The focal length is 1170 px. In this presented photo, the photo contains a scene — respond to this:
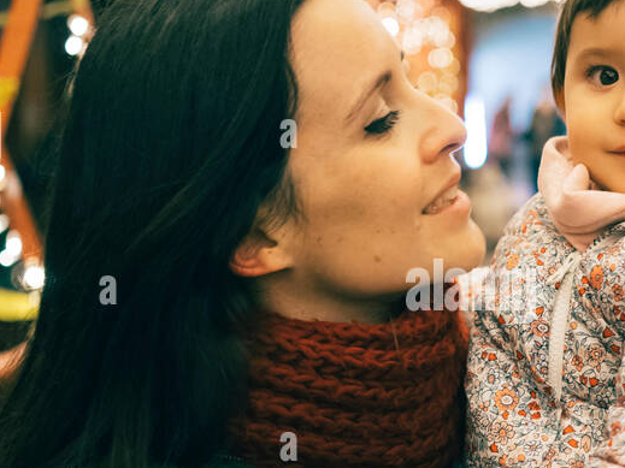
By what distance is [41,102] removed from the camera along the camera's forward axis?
5537mm

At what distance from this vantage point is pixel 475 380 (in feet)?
3.90

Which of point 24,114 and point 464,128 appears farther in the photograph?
point 24,114

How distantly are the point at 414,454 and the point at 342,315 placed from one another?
0.57ft

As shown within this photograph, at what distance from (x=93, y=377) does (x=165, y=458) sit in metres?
0.11

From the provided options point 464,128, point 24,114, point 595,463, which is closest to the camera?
point 595,463

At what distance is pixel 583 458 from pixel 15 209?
2386 millimetres

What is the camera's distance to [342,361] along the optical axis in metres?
1.08

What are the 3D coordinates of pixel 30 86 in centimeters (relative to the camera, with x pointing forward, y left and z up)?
(590, 132, 69)

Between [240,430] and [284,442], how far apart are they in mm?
42

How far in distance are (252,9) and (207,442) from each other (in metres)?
0.39

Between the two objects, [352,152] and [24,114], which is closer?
[352,152]

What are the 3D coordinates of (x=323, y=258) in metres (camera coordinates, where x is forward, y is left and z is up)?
(1.13, -0.01, -0.02)

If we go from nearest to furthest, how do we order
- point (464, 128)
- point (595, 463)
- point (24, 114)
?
point (595, 463) → point (464, 128) → point (24, 114)

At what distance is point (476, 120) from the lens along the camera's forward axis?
1005 centimetres

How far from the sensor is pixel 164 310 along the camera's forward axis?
3.58 ft

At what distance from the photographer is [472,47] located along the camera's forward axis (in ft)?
51.6

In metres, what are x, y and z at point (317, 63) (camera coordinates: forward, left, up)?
(1.11, -0.01, 0.16)

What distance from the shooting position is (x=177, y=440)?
105cm

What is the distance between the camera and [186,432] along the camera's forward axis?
105cm

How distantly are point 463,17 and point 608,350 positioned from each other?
12858 millimetres

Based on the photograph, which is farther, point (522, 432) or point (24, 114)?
point (24, 114)

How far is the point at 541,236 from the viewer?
124 cm
